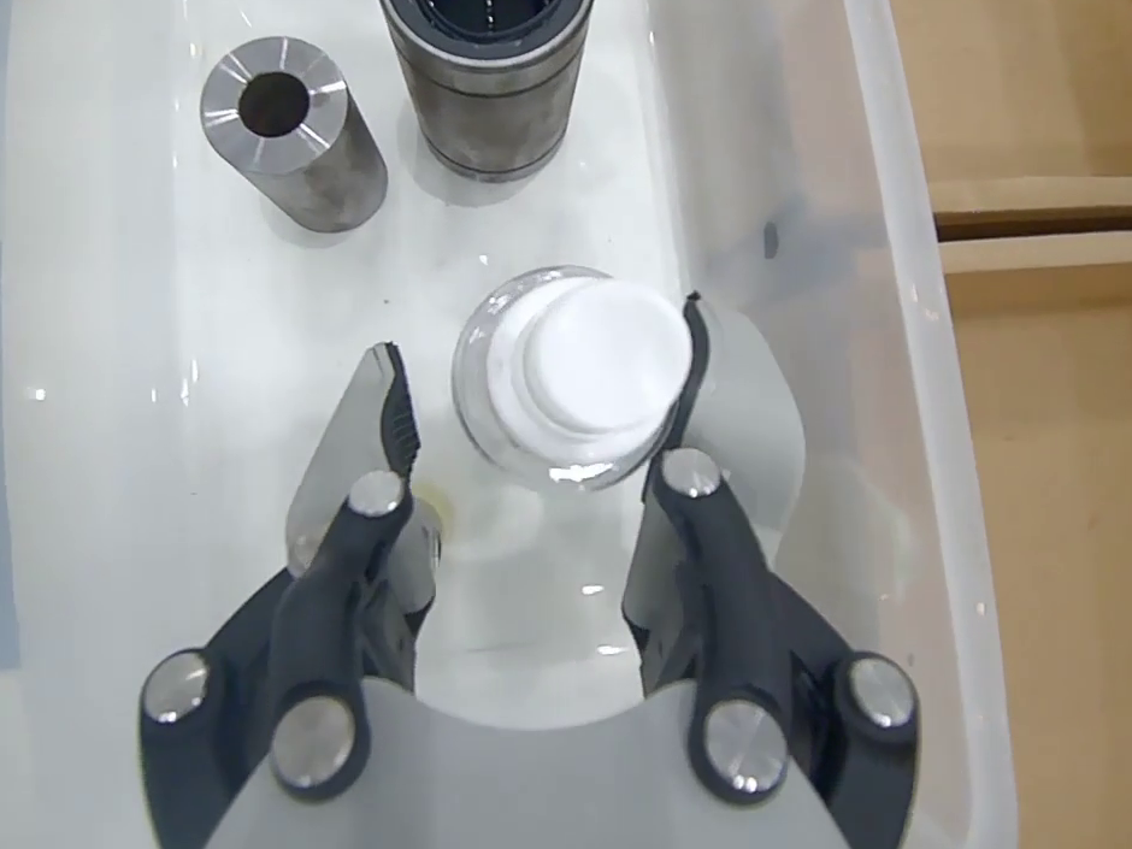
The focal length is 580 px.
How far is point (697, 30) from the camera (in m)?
0.19
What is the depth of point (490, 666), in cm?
18.7
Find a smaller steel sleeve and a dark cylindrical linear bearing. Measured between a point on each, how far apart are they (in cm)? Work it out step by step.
Smaller steel sleeve: pixel (294, 140), depth ≈ 14.5 cm
Dark cylindrical linear bearing: pixel (485, 58), depth ≈ 13.1 cm
Difference across the image ≈ 5.2 cm
Depth difference = 14.5 - 13.1 = 1.4 cm
Total distance = √(difference across the image² + depth difference²) = √(5.2² + 1.4²) = 5.4 cm
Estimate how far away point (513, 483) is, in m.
0.19
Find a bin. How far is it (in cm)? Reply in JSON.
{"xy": [889, 129], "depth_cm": 10.6}
